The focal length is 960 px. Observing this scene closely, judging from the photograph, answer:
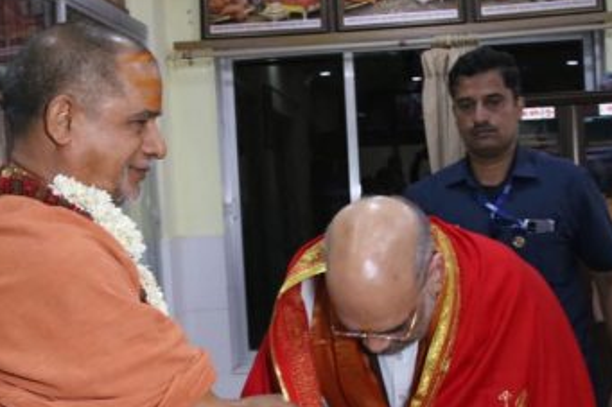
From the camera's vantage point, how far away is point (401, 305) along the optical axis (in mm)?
1483

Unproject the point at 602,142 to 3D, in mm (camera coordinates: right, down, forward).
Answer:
(1603, -329, 5181)

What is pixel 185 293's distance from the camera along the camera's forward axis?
5.85m

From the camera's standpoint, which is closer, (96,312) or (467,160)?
(96,312)

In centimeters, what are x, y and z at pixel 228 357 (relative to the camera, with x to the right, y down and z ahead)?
(-47, 94, 583)

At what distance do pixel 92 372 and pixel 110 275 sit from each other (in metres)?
0.14

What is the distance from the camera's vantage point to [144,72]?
1.59m

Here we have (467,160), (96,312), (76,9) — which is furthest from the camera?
(76,9)

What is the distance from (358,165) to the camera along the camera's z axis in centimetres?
591

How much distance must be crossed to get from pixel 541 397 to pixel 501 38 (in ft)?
14.1

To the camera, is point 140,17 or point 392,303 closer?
point 392,303

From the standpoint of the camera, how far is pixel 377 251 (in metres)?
1.49

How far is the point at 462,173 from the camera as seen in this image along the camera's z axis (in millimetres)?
2977

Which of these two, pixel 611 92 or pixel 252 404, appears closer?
pixel 252 404

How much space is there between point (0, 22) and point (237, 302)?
246cm

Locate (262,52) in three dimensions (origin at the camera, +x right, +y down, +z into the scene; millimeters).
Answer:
(-252, -888, 5752)

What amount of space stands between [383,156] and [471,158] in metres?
2.92

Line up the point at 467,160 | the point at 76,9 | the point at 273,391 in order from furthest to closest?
the point at 76,9
the point at 467,160
the point at 273,391

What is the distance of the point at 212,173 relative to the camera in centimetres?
586

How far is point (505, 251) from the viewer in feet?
5.58

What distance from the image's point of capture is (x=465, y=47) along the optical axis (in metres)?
5.45

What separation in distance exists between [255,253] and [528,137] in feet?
6.33

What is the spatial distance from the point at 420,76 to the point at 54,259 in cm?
468
